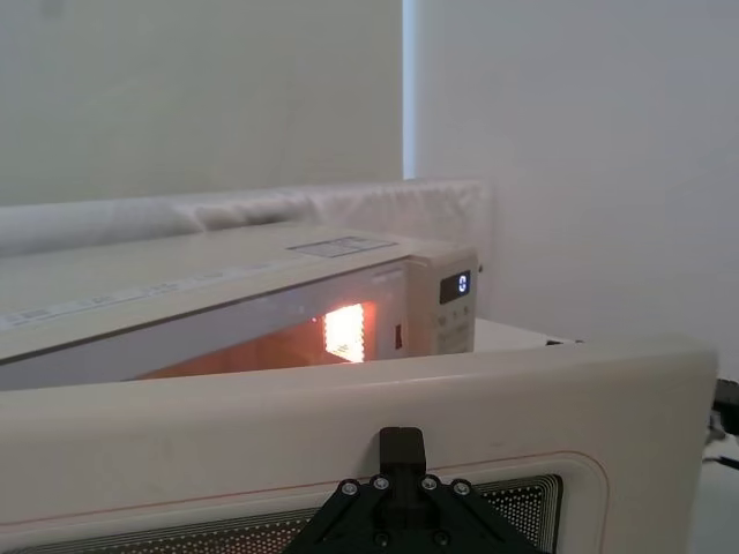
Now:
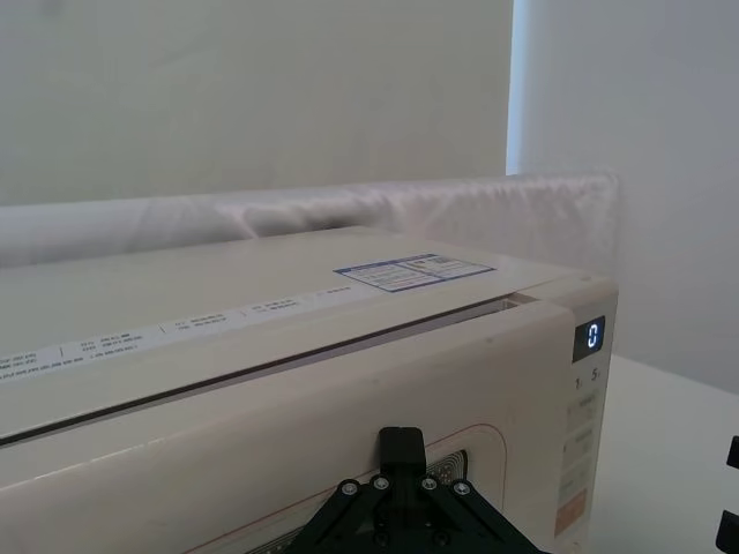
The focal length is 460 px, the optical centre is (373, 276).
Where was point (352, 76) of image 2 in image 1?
[273, 96]
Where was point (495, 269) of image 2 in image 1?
[398, 243]
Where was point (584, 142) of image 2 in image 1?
[465, 152]
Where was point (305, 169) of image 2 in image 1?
[236, 175]
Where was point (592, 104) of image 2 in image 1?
[470, 121]
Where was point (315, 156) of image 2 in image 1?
[244, 164]
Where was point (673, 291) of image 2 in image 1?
[536, 270]
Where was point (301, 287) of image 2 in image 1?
[267, 257]
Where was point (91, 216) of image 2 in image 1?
[70, 214]
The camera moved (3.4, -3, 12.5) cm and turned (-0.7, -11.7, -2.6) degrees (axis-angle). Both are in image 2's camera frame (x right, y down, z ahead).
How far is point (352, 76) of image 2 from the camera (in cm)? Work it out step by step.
Match in image 1: (273, 96)
Lens distortion: small
Without the rotation = (273, 96) rotated by (0.7, 11.7, 2.6) degrees = (376, 91)
Shift in x = 376 - 352 = 24 px
Pixels from centre = 376 - 373 = 3 px
Depth = (focal length · move right - pixels from centre · move ahead) / shift = (460 · 3.4 - 3 · 12.5) / 24 = (1564 - 37.5) / 24 = 1526.5 / 24 = 63.6 cm
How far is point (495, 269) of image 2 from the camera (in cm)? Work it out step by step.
Match in image 1: (398, 243)
Lens distortion: small
Without the rotation = (398, 243) rotated by (0.7, 11.7, 2.6) degrees = (496, 240)
Shift in y = 240 - 269 = -29 px
Pixels from centre = 240 - 276 = -36 px
Depth = (focal length · move down - pixels from centre · move ahead) / shift = (460 · (-3) - (-36) · 12.5) / (-29) = (-1380 - (-450)) / (-29) = -930 / (-29) = 32.1 cm
